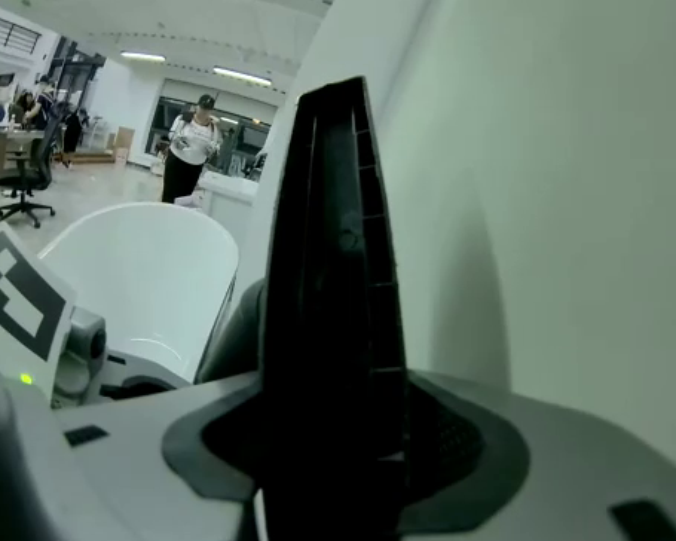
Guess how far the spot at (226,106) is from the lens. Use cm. 451
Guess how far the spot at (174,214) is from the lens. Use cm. 94
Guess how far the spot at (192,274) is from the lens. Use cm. 77
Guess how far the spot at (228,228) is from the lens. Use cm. 144
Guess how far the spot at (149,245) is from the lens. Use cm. 79
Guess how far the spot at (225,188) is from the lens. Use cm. 132
